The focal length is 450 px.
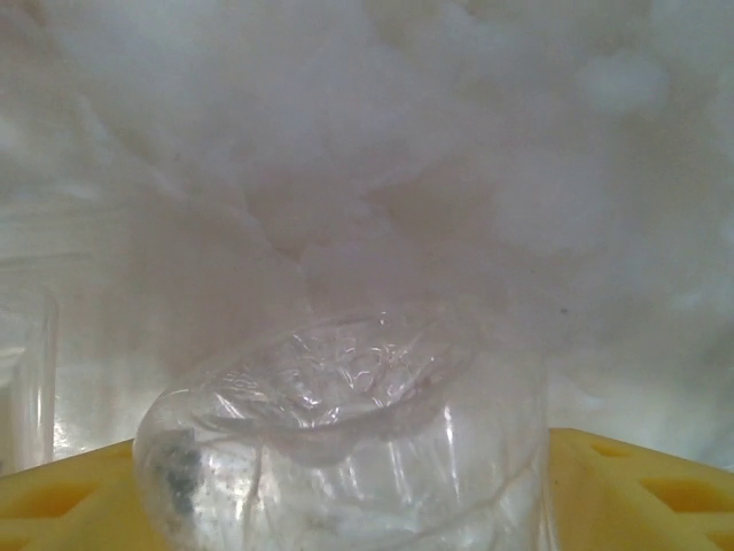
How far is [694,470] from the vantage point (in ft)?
0.233

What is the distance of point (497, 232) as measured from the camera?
103mm

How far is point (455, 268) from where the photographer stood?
10.4cm

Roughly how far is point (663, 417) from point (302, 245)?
102 mm

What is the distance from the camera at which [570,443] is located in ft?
0.269

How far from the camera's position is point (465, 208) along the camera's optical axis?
10.1cm

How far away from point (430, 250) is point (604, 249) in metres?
0.042

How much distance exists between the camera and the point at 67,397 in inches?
4.12

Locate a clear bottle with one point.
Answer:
[345,449]

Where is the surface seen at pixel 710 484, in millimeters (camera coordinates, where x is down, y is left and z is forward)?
(31, -52, 68)

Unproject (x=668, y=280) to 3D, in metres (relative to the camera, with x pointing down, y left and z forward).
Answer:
(0.000, -0.073, 0.108)

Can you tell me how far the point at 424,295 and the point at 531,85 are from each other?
51 mm

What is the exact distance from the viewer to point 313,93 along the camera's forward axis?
94 millimetres

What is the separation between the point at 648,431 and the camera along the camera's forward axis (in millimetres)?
117
